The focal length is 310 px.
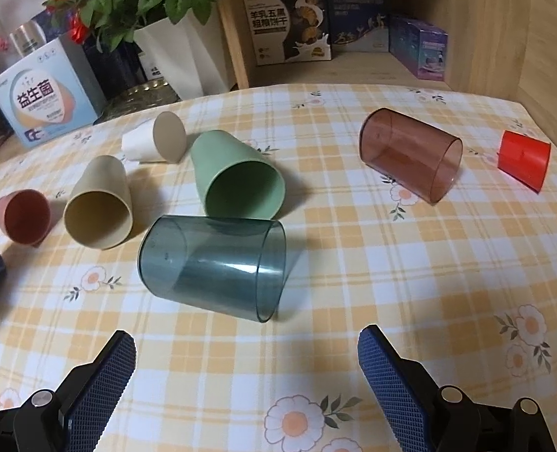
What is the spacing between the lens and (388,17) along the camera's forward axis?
0.592 metres

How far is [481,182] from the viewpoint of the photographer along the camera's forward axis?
0.970 ft

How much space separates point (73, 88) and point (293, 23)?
50.1 centimetres

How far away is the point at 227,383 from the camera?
187 mm

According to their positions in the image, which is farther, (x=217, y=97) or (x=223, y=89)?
(x=223, y=89)

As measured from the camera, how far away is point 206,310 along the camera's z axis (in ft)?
0.744

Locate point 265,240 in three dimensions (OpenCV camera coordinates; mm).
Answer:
(-8, 8, 181)

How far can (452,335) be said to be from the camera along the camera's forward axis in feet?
0.629

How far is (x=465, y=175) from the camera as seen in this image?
0.304m

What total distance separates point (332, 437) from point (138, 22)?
546 mm

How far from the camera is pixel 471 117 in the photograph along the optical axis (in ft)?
1.292

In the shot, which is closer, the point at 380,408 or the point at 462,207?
the point at 380,408

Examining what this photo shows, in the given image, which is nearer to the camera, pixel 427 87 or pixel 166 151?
pixel 166 151

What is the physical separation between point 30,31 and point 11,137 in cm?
46.4

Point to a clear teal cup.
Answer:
[215,267]

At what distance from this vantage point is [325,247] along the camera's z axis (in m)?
0.257

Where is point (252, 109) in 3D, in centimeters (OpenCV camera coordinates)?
(-3.6, -17.5, 43.7)
